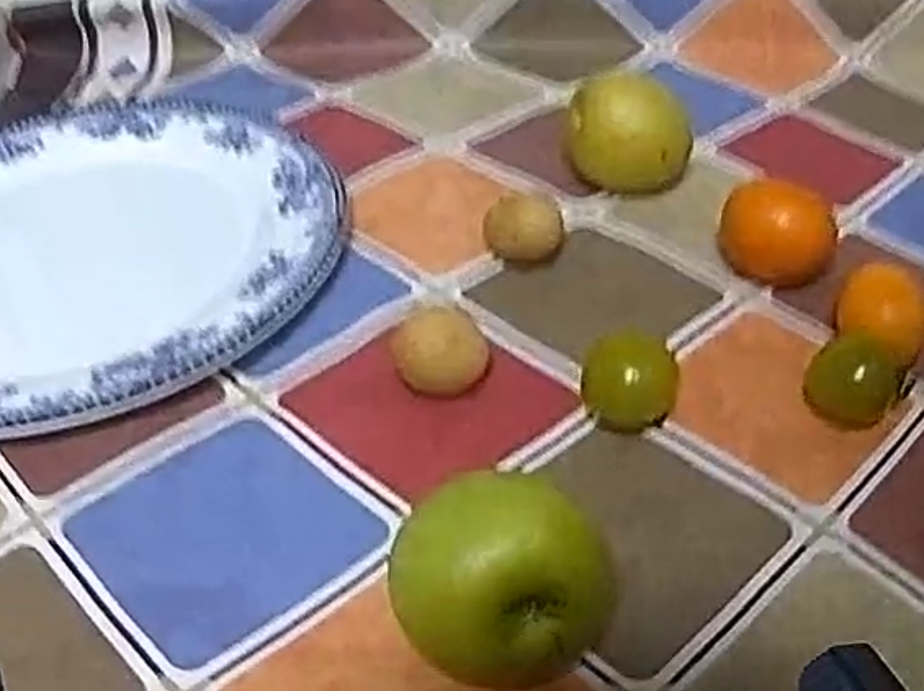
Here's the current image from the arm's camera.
Do you know how wide the green apple at (496, 577) is in cm? No need to be exact.
5
Which is more close to camera, the blue-rimmed white plate at (51, 275) or the green apple at (496, 577)?
green apple
